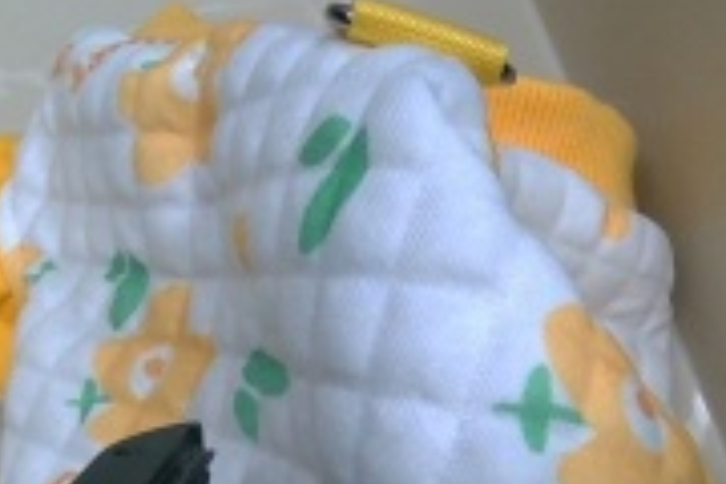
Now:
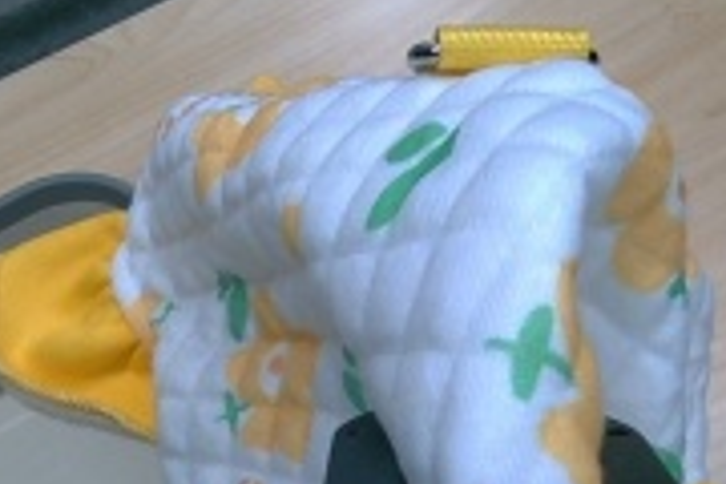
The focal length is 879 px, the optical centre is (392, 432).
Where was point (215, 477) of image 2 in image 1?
moved
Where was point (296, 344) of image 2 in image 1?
moved
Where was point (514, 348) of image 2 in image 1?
moved
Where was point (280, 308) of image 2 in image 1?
moved
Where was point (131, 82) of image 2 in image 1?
out of view
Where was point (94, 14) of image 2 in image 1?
out of view
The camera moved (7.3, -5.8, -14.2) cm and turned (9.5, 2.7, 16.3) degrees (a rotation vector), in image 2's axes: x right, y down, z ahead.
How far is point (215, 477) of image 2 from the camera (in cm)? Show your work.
Same point in image 1: it moved, so can't triangulate
Depth ≈ 16.2 cm
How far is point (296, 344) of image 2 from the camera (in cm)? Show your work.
Same point in image 1: it moved, so can't triangulate
Depth ≈ 14.1 cm
